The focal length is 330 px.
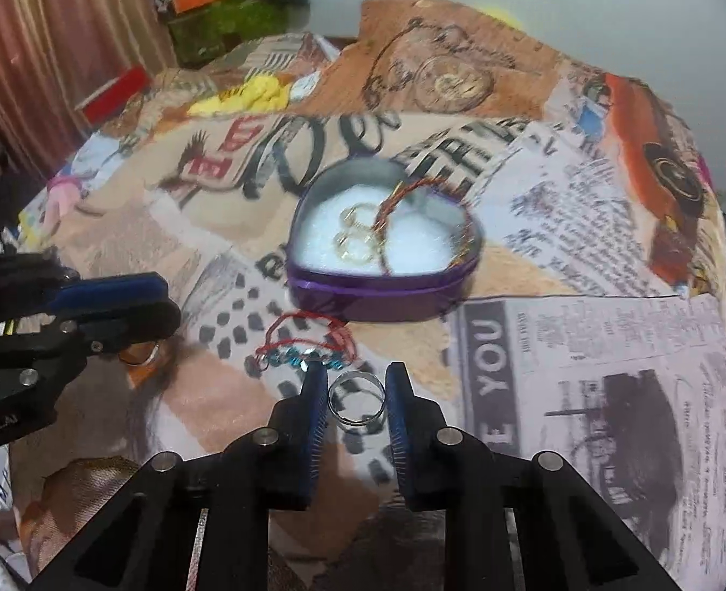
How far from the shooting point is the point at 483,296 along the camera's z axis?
0.179 metres

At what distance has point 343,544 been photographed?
0.095 metres

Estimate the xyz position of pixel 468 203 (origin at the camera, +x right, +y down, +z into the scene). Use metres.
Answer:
(0.076, -0.066, 0.225)

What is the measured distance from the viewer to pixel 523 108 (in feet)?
1.177

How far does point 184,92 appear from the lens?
26.64 inches

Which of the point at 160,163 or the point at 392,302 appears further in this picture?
the point at 160,163

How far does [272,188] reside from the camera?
0.254 m

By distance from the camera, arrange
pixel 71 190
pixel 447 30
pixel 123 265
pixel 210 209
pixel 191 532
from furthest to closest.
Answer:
pixel 71 190
pixel 447 30
pixel 210 209
pixel 123 265
pixel 191 532

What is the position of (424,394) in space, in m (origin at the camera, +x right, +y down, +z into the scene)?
(0.027, 0.044, 0.142)

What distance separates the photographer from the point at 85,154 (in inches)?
22.06

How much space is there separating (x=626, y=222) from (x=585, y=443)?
19.0cm

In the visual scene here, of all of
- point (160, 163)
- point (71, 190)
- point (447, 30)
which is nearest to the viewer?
point (160, 163)

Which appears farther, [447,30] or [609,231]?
[447,30]

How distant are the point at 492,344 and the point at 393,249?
7.0 cm

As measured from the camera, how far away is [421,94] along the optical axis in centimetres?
44.2

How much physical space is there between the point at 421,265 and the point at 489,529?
128mm

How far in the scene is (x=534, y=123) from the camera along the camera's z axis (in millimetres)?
300

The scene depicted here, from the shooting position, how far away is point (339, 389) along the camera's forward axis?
0.463 feet

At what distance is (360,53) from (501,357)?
0.587 m

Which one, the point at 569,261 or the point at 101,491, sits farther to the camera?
the point at 569,261

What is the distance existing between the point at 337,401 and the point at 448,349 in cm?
6.1

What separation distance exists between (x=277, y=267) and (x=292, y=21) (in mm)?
1793

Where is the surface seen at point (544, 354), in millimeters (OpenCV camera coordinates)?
(96, 31, 155)
